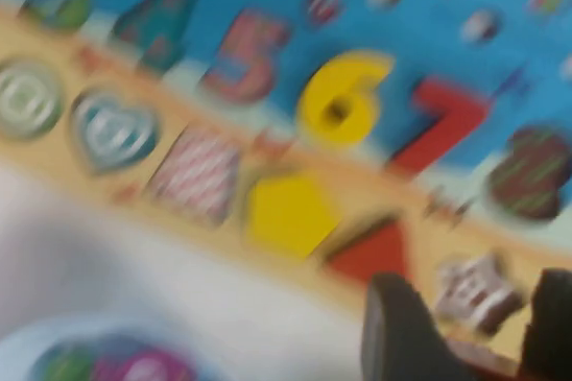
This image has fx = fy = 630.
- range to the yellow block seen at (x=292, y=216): 10 inches.
